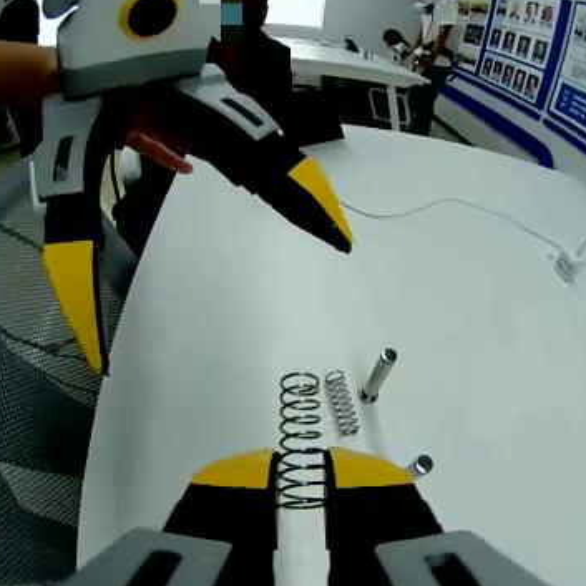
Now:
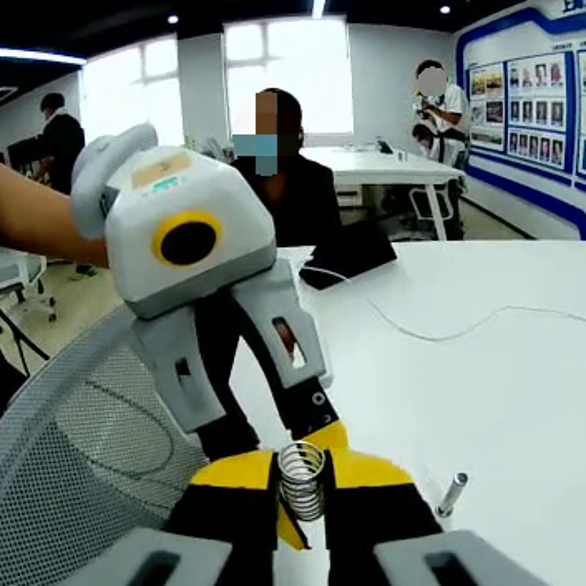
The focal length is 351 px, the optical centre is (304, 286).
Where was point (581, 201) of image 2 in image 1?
[546, 137]
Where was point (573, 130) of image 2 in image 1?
[553, 71]
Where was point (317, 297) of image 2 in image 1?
hidden
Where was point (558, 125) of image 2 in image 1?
[538, 62]
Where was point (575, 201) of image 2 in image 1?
[540, 135]
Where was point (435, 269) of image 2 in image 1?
[383, 154]
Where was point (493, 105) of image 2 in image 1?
[474, 28]
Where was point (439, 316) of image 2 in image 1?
[380, 195]
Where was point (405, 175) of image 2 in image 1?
[368, 72]
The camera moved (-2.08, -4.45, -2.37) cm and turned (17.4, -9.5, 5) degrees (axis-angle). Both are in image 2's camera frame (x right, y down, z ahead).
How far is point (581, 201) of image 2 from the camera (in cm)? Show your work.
Same point in image 1: (546, 137)
Lens distortion: too large to triangulate
Estimated depth ~ 212.1 cm
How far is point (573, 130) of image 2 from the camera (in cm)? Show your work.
Same point in image 1: (553, 71)
Lens distortion: too large to triangulate
Estimated depth ~ 201.0 cm
